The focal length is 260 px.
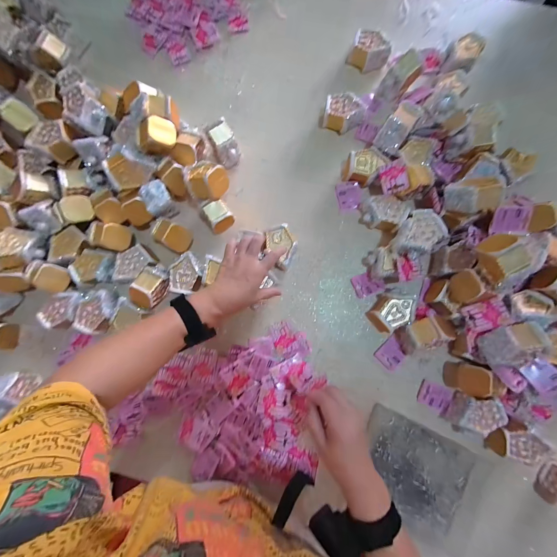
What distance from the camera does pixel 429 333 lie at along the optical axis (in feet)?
1.486

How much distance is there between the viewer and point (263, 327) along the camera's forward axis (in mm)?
526

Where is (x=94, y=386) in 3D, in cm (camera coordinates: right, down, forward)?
(-19.5, 11.5, 27.8)

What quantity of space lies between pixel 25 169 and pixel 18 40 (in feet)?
0.848

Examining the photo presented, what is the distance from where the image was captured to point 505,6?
1.960 feet

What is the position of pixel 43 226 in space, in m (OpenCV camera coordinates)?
(-0.448, -0.098, 0.502)

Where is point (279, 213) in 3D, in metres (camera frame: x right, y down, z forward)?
(0.003, -0.148, 0.595)

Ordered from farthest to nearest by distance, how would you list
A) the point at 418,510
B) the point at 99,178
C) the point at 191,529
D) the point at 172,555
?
the point at 99,178 > the point at 418,510 > the point at 191,529 > the point at 172,555

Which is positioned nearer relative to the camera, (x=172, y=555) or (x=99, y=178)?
(x=172, y=555)

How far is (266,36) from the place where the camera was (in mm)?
606

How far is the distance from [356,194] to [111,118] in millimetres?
528

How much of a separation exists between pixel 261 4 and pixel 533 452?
106.7 cm

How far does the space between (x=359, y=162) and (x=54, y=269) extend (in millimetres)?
615

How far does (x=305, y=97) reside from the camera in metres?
0.600

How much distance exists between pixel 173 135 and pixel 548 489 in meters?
0.932

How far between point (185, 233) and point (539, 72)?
2.799 ft

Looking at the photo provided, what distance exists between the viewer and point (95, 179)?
526mm

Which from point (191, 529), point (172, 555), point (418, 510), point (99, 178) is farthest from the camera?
point (99, 178)

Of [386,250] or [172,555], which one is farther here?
[386,250]

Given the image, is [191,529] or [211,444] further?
[211,444]

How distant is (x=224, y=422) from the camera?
0.489 metres

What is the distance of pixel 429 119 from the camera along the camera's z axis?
0.529 metres

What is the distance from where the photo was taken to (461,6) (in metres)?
0.611
